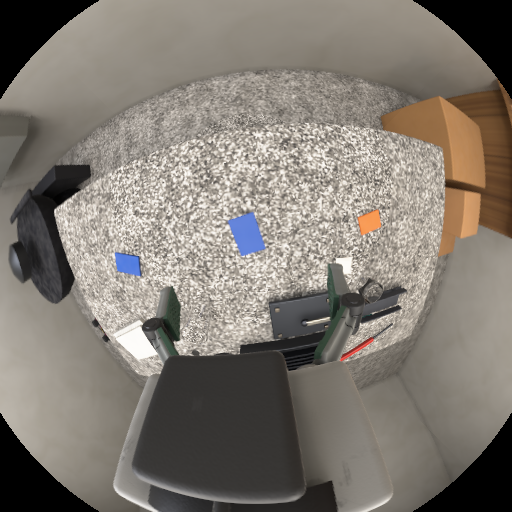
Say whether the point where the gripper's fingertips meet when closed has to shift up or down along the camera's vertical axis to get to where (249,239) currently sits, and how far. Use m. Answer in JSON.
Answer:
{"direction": "up", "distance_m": 0.065}

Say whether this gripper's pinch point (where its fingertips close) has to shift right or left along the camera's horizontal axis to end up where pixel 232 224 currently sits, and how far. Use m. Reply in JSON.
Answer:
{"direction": "left", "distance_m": 0.046}

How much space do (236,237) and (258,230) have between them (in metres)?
0.052

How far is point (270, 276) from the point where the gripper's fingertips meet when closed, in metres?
0.293

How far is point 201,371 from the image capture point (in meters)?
0.034

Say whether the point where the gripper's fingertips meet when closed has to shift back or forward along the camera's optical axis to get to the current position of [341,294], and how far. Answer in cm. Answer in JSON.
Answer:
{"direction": "back", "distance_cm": 5.1}

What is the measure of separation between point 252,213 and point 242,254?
0.098 m

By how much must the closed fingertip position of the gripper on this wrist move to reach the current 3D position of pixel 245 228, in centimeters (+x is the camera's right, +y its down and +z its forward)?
(-1.8, -8.8, 24.0)

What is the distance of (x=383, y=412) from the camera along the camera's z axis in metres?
1.416

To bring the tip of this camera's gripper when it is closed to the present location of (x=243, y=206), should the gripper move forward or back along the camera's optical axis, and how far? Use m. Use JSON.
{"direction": "forward", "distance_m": 0.225}

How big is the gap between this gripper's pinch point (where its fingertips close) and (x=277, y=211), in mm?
268

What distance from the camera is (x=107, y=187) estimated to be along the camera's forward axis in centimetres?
34.0

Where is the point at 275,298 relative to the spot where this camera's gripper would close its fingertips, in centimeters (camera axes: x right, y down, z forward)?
(5.7, 8.5, 31.4)

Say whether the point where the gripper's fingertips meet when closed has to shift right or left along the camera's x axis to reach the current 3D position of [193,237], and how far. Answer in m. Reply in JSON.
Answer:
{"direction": "left", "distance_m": 0.140}

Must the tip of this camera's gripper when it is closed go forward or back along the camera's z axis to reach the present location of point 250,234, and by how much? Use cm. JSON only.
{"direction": "forward", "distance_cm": 24.5}

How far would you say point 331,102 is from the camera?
72.6 cm

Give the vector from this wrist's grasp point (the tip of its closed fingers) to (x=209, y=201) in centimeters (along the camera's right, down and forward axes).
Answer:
(-9.6, -14.7, 21.8)

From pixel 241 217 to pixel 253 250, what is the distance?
0.266 feet

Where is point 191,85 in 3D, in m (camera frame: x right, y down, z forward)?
(-0.374, -0.989, 0.666)

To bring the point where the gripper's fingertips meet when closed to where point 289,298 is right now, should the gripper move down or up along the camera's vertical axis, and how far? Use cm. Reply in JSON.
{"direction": "down", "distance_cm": 8.2}
